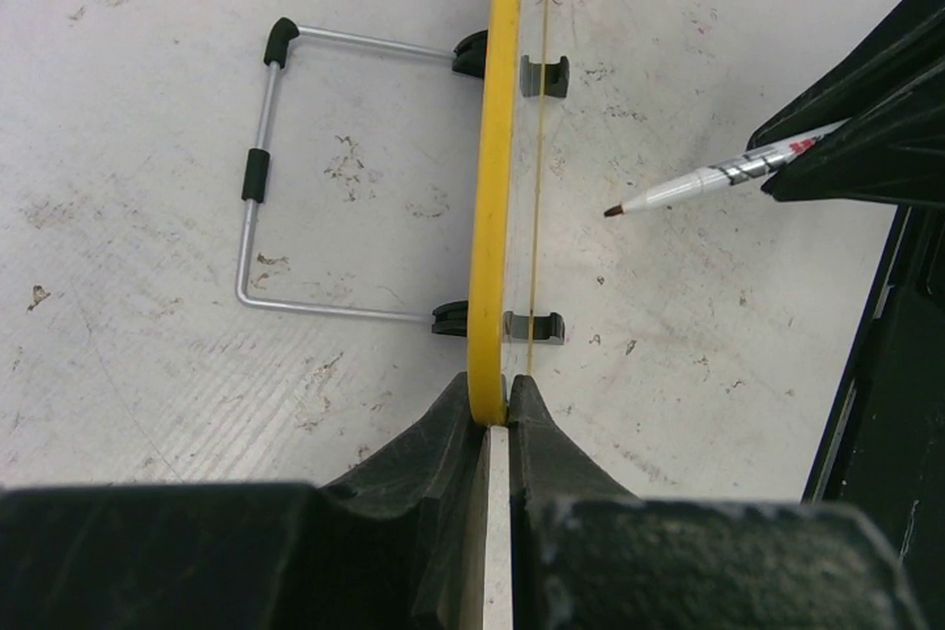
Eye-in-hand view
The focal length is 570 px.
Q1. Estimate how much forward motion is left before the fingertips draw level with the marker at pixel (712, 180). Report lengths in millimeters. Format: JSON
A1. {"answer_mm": 85}

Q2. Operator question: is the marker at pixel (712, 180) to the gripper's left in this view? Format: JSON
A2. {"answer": false}

